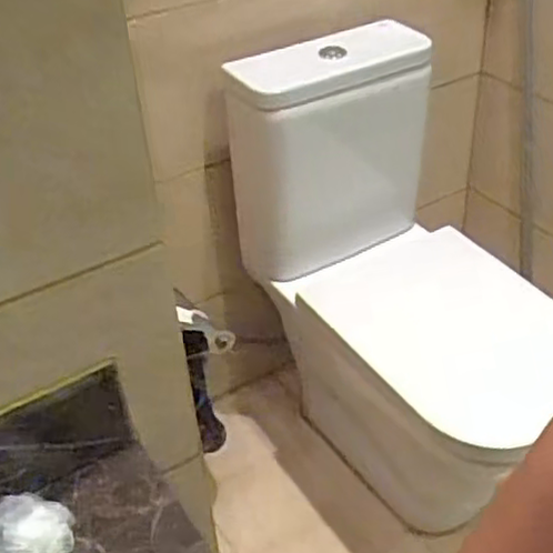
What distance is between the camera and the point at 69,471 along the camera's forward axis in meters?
0.768

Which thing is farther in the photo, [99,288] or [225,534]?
[225,534]

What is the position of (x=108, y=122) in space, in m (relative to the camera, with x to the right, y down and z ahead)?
(-0.133, -0.122, 0.613)

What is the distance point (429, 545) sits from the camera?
1.449m

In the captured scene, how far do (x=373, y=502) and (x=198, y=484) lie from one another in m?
0.723

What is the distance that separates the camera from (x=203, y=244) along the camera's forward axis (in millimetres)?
1547

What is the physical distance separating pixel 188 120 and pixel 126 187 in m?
0.765

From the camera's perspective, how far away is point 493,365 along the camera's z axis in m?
1.287

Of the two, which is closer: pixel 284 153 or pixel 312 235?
pixel 284 153

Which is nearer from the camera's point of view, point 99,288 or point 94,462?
point 99,288

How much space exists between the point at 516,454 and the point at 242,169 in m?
0.676

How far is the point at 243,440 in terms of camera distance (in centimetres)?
159.5

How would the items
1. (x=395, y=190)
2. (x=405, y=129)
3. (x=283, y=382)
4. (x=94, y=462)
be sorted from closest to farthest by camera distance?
(x=94, y=462) < (x=405, y=129) < (x=395, y=190) < (x=283, y=382)

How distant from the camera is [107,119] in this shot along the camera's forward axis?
2.001 feet

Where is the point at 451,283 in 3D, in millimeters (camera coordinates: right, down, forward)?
(297, 12, 1311)

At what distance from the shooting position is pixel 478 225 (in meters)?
1.916

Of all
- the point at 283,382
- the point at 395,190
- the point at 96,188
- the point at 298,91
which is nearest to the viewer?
the point at 96,188

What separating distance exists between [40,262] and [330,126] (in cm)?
72.8

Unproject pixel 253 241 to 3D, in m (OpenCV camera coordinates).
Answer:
(-0.046, -0.072, 1.580)

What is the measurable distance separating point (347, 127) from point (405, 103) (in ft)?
0.378

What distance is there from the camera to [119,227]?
2.212 ft

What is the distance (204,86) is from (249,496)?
0.765 meters

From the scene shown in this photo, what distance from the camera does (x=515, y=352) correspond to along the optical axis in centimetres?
131.1
